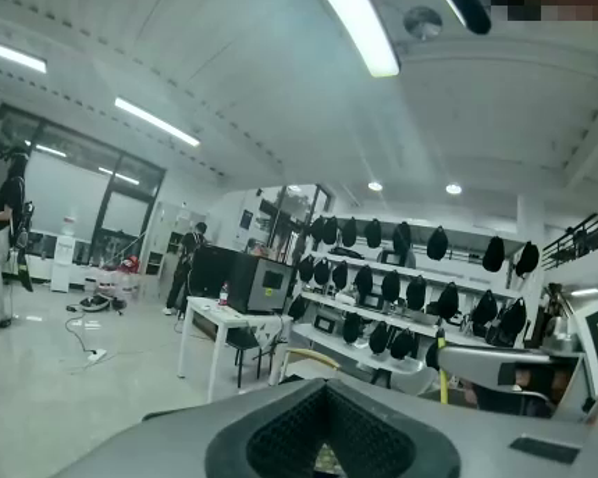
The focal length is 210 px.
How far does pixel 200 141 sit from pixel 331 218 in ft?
8.774

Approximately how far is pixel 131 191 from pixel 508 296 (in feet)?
17.447

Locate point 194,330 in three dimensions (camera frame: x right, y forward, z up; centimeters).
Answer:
(-152.3, 265.4, -123.9)

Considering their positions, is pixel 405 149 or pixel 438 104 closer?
pixel 438 104

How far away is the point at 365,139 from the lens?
2.306 metres

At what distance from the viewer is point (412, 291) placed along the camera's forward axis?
136.2cm

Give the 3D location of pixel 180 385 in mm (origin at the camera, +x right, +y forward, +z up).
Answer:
(-1057, 1403, -1198)

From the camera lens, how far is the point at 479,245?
1447 mm

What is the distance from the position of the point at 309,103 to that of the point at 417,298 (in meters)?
2.098

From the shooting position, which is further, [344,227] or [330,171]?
[330,171]

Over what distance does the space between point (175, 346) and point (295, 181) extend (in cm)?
297.2

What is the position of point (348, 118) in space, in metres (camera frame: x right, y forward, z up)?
(0.491, 2.094, 1.284)

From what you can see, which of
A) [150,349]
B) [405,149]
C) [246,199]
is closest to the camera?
[150,349]

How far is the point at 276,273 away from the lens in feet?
5.625

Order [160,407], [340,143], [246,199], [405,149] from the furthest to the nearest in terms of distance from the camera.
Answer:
[246,199]
[340,143]
[405,149]
[160,407]

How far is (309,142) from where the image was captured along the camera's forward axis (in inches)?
106.31

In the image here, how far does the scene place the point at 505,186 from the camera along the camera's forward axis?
5.746 ft

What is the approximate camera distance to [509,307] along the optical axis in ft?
3.228

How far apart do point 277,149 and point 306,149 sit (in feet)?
1.575

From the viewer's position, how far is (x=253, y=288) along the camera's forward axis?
157.1 centimetres

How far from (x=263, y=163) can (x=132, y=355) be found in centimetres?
297.7

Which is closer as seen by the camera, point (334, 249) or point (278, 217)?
point (334, 249)

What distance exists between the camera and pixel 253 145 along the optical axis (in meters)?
3.040
